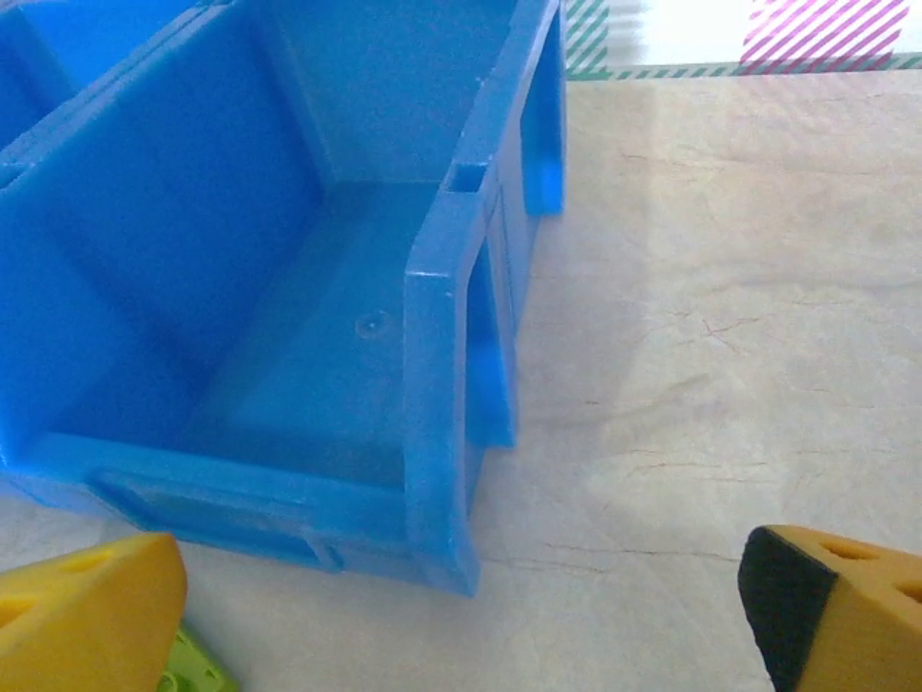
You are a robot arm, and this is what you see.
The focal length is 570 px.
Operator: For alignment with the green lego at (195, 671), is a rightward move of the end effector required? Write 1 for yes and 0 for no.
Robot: 0
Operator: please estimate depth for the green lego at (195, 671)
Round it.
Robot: About 17 centimeters
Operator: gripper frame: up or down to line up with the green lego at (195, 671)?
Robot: Down
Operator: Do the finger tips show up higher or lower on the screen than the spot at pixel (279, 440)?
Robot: Lower
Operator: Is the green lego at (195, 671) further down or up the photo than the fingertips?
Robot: Down
